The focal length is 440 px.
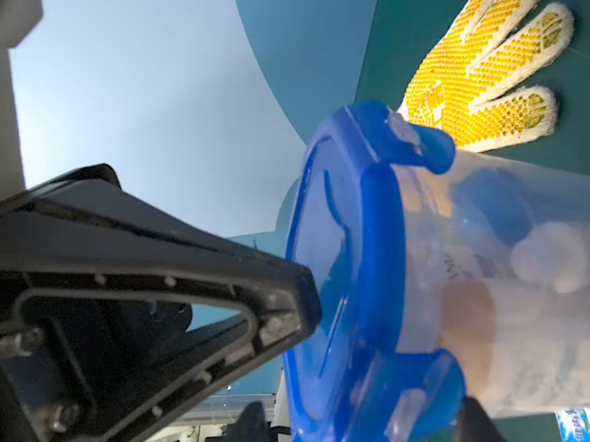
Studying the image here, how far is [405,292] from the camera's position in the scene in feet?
0.30

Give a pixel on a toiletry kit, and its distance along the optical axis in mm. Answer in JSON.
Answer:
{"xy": [550, 257], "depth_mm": 110}

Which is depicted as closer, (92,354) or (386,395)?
(386,395)

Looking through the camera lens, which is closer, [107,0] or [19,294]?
[19,294]

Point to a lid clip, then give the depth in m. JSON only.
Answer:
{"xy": [407, 410], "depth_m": 0.096}

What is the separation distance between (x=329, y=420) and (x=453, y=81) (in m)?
0.28

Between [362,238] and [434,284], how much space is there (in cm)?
1.9

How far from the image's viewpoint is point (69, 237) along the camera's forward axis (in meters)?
0.11

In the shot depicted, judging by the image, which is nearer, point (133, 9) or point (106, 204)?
point (106, 204)

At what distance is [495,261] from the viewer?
0.10 m

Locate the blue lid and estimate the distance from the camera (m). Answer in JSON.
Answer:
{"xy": [335, 235], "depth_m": 0.112}

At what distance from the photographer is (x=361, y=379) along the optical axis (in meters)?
0.10

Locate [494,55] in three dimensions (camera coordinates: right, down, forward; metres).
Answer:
(0.133, -0.102, 0.268)

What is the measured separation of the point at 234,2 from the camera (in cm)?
53.0

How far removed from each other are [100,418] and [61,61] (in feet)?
1.77

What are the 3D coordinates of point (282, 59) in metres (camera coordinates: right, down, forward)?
(-0.013, -0.199, 0.565)

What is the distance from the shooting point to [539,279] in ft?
0.35

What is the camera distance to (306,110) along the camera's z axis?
60.0 cm

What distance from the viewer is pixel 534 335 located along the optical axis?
0.11m

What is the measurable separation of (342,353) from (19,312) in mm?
71
